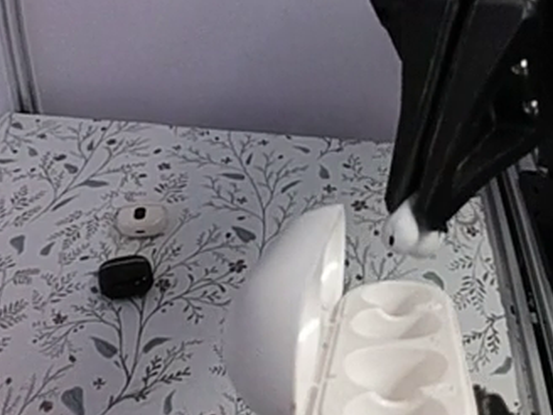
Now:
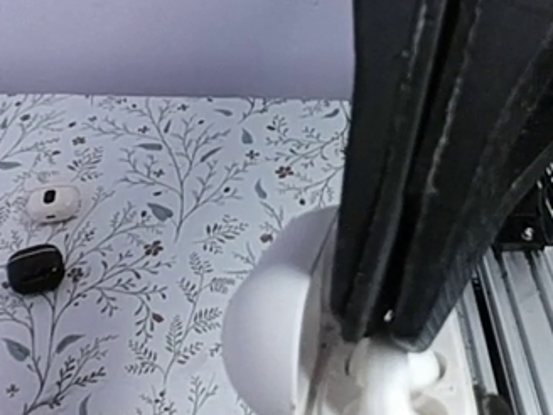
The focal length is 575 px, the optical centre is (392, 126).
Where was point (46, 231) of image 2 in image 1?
[134, 245]
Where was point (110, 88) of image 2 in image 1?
[194, 120]
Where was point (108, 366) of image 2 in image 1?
[193, 367]
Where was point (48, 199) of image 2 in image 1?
[138, 216]
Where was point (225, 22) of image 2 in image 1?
[306, 66]
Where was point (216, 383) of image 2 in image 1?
hidden
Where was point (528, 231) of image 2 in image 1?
out of view
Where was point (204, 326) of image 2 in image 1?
hidden
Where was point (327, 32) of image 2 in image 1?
hidden
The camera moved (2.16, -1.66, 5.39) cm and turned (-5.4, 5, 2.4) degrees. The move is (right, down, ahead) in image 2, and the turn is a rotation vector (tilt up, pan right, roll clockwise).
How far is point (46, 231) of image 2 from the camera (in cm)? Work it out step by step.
In image 1: (134, 245)
Lens distortion: too large to triangulate
Depth ≈ 47.2 cm
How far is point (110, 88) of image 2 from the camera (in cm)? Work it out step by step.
In image 1: (194, 120)
Lens distortion: too large to triangulate
Depth ≈ 71.9 cm
